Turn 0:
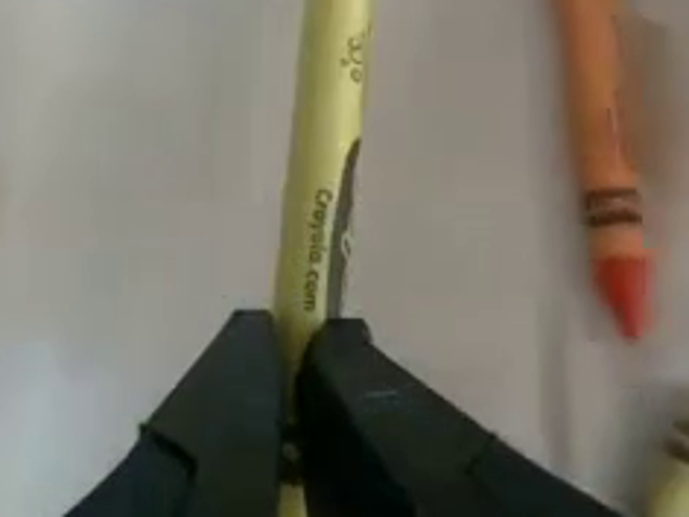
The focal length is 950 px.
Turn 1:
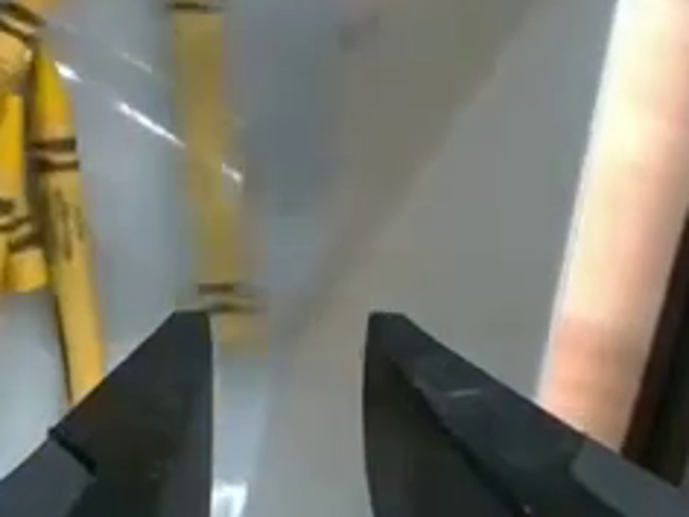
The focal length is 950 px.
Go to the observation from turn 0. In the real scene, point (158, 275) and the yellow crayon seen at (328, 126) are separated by 0.06 metres, point to point.
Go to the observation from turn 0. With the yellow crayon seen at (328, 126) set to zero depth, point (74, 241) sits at 0.04 metres.
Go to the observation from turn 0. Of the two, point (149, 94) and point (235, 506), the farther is point (149, 94).
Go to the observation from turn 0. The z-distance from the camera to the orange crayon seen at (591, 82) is 0.17 metres.
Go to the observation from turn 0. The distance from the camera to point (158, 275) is 0.15 metres.
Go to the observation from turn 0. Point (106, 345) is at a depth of 0.15 metres.
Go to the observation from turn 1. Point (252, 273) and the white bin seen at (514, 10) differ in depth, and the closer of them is the white bin seen at (514, 10).
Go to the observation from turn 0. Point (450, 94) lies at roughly 0.17 metres from the camera.
